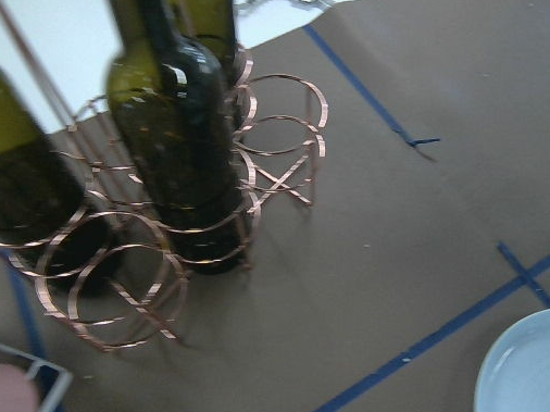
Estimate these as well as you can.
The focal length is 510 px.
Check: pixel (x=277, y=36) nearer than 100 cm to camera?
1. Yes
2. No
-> 1
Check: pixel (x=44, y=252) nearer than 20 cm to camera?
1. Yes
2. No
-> 2
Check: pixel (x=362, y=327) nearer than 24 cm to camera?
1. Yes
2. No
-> 2
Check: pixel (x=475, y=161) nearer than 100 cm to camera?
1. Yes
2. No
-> 1
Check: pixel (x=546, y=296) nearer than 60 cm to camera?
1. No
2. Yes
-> 2
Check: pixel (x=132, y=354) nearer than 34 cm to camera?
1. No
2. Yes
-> 1
